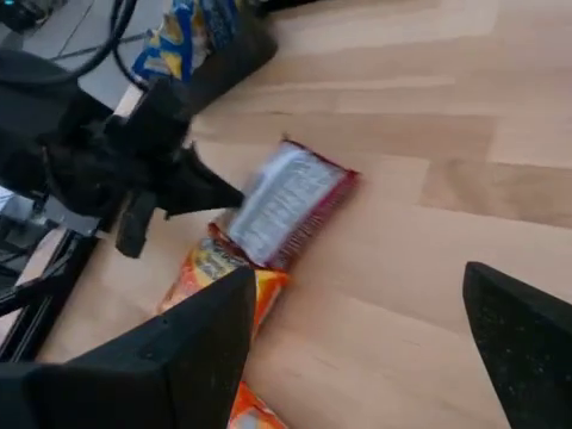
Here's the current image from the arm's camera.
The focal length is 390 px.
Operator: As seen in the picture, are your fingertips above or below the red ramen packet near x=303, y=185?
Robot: Below
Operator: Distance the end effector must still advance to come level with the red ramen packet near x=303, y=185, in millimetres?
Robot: 283 millimetres
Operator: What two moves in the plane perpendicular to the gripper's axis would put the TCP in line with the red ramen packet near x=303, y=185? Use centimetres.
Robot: Left 3.2 centimetres / down 5.4 centimetres
